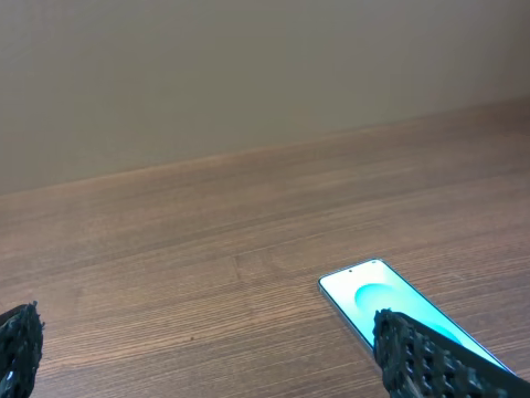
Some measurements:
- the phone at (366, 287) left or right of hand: right
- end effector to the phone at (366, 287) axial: 0.181 m
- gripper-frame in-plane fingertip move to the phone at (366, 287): 0.134 m to the right / 0.138 m down
